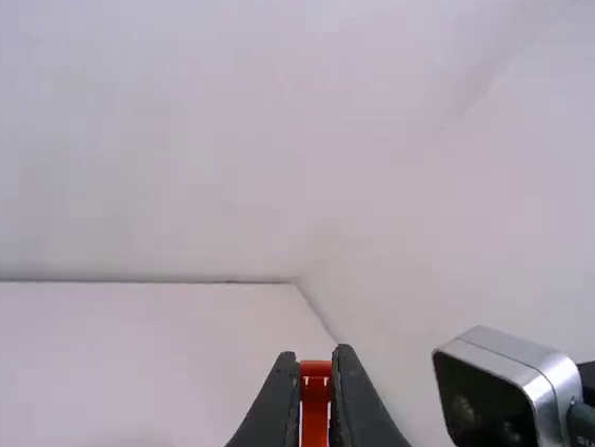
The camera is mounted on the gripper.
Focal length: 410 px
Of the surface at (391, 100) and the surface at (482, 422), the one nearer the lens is the surface at (482, 422).
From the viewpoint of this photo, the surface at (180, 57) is 44.5 centimetres away.
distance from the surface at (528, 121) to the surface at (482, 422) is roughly 86.9 centimetres
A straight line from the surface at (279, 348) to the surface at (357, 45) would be 56.6 centimetres long.
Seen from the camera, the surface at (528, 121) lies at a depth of 84.3 centimetres.
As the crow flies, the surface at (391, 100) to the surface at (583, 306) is 52.5 centimetres.
